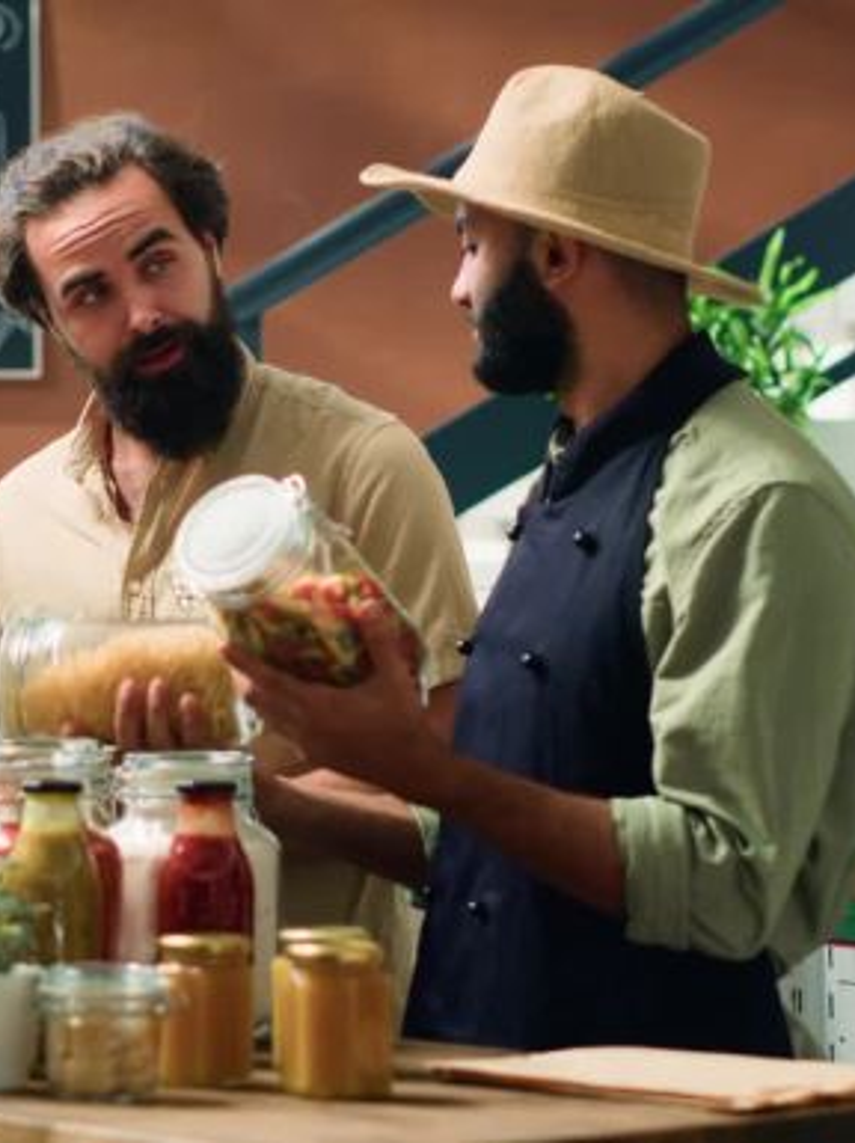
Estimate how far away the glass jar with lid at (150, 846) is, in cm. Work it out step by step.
Edges: (128, 754), (261, 1028)
True size ≈ 22.4 cm
Size in the image = sqrt((261 - 128)^2 + (1028 - 754)^2) = 305 px
Focal length ≈ 3110 px
Depth = focal length * true size / size in the image = 3110 * 22.4 / 305 = 228.4 cm
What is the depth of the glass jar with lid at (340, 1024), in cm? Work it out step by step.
Edges: (335, 931), (335, 1099)
True size ≈ 11.4 cm
Size in the image = 1099 - 931 = 168 px
Depth = focal length * true size / size in the image = 3110 * 11.4 / 168 = 211.0 cm
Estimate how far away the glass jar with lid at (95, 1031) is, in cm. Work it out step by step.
Edges: (103, 962), (103, 1100)
True size ≈ 9.1 cm
Size in the image = 1100 - 962 = 138 px
Depth = focal length * true size / size in the image = 3110 * 9.1 / 138 = 205.1 cm
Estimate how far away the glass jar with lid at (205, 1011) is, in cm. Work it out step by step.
Edges: (204, 934), (208, 1088)
True size ≈ 10.5 cm
Size in the image = sqrt((208 - 204)^2 + (1088 - 934)^2) = 154 px
Depth = focal length * true size / size in the image = 3110 * 10.5 / 154 = 212.0 cm
